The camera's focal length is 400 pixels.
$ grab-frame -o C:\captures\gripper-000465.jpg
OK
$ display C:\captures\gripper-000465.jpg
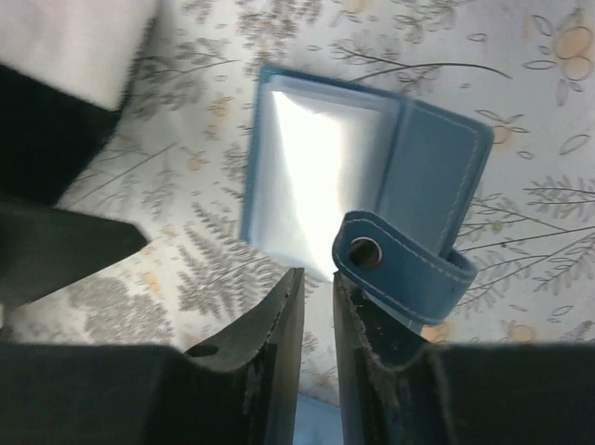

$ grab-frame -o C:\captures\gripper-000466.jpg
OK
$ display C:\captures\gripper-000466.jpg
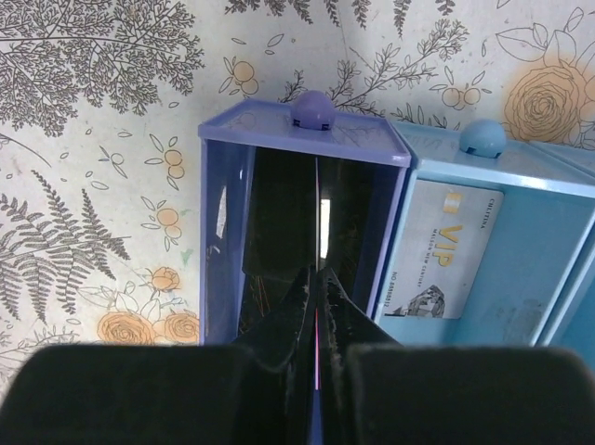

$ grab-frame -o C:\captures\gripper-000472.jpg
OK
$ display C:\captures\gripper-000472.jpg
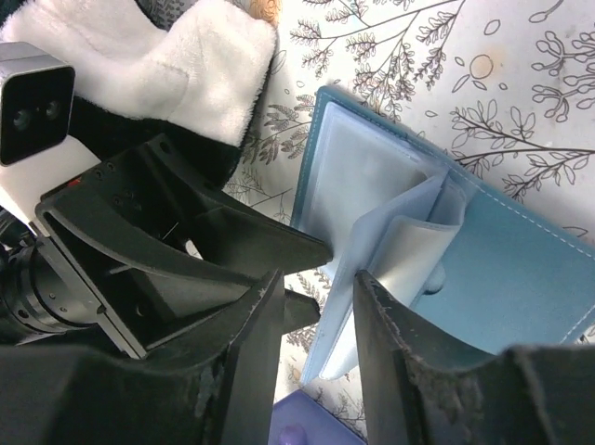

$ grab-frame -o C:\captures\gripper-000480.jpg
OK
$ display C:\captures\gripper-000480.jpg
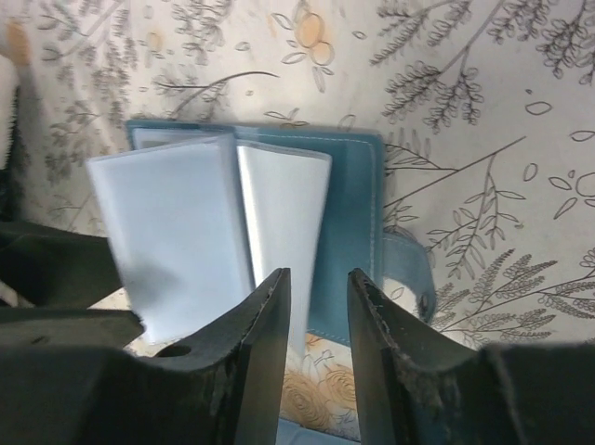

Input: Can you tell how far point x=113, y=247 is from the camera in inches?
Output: 7.3 in
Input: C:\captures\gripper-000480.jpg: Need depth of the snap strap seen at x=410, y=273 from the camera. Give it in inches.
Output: 6.6 in
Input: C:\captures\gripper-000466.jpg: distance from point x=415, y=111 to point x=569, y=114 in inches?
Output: 3.1 in
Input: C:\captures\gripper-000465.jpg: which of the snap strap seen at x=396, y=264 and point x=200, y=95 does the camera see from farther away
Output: point x=200, y=95
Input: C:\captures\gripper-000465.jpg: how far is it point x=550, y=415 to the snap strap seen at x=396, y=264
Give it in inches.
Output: 4.0 in
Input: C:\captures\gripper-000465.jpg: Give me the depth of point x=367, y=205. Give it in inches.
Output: 7.6 in
